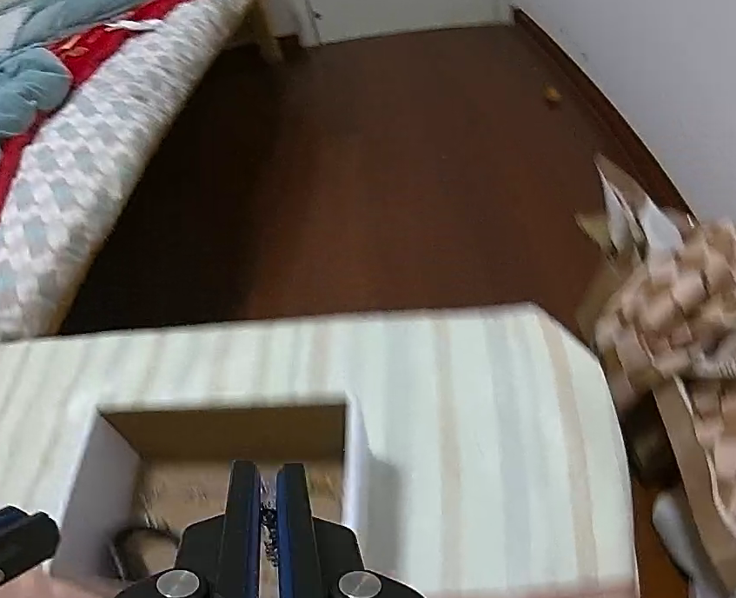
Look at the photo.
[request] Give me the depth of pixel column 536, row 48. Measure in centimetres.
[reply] 184.1 centimetres
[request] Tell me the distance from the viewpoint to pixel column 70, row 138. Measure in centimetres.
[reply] 74.2 centimetres
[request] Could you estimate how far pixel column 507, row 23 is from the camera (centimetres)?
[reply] 206.6 centimetres
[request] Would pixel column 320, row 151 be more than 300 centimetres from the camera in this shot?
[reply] No
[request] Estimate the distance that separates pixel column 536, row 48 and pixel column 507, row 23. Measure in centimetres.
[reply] 32.1 centimetres
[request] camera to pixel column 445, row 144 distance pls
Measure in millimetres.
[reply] 1424 millimetres
